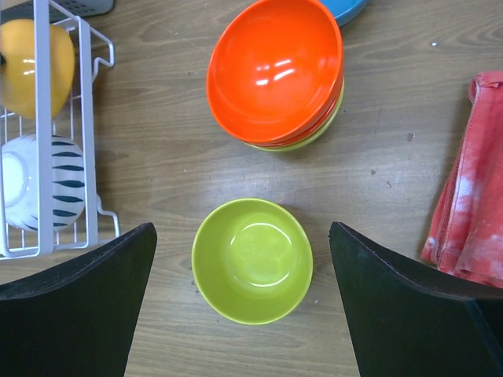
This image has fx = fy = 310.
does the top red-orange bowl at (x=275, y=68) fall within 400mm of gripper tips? Yes
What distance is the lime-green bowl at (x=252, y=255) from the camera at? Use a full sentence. From the look of it, the lime-green bowl at (x=252, y=255) is 320mm from the camera.
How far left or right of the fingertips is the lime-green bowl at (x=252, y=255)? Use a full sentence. The side-to-side move that centers the gripper on the lime-green bowl at (x=252, y=255) is 6mm to the right.
